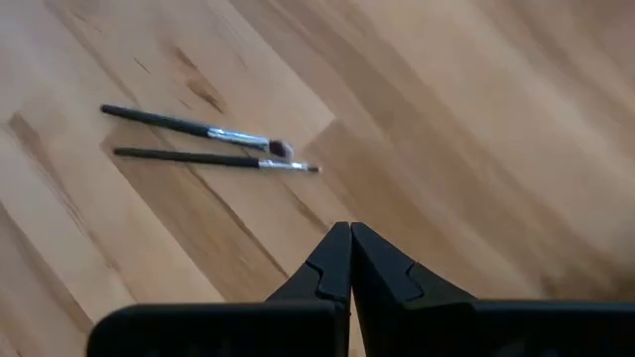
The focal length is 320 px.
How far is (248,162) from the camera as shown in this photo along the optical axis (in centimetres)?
20.3

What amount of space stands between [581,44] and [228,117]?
0.209 meters

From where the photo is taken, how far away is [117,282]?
0.221 m

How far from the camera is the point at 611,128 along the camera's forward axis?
17.4cm

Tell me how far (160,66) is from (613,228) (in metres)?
0.290

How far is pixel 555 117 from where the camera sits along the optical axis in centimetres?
17.8

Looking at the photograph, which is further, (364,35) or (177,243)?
(177,243)

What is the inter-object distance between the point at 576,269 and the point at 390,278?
171 millimetres

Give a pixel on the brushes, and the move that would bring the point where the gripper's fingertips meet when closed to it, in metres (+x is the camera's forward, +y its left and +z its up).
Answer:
(205, 130), offset (0.097, 0.086, 0.050)

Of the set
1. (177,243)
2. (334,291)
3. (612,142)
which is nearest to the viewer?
(334,291)

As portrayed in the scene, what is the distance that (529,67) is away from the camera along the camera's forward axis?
180 mm

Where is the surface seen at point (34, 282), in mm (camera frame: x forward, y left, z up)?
(231, 210, -75)

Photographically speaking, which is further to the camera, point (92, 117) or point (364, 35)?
point (92, 117)

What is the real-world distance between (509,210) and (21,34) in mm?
349

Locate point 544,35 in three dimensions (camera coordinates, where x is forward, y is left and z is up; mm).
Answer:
(178, -124, 81)

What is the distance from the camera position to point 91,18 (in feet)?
0.725

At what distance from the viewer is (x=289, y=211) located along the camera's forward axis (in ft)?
0.664

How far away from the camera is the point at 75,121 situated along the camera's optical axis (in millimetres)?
224
